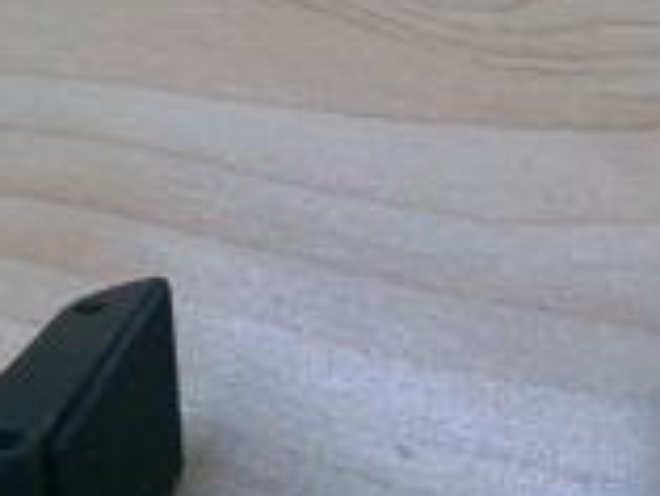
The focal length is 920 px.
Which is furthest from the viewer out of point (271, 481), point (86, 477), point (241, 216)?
point (241, 216)

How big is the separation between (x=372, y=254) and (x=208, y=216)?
23mm

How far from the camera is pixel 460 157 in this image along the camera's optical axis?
12.7 cm

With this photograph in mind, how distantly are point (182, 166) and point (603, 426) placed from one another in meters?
0.065

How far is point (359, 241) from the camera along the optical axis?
0.120 meters

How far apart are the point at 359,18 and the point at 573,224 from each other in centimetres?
4.8

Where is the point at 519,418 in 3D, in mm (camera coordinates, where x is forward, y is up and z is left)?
(105, -20, -22)

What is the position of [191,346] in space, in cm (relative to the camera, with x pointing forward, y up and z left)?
(11.3, -1.2, 1.7)

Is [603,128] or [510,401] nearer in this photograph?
[510,401]

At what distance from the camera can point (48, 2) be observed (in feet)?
0.481

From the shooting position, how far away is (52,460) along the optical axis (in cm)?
6.7

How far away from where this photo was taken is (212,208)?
4.88 inches

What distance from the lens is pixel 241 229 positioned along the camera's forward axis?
0.399 feet

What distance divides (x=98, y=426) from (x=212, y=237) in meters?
0.049

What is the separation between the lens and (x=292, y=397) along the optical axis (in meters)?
0.108

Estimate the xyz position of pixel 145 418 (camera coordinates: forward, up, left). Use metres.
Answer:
(0.086, -0.016, 0.017)

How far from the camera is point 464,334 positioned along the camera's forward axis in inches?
4.39

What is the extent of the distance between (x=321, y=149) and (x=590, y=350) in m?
0.046

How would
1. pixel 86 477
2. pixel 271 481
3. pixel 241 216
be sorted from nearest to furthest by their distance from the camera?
pixel 86 477 < pixel 271 481 < pixel 241 216

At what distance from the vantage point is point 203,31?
14.2cm

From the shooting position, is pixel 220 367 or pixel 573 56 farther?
pixel 573 56

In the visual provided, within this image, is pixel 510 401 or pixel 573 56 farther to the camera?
pixel 573 56
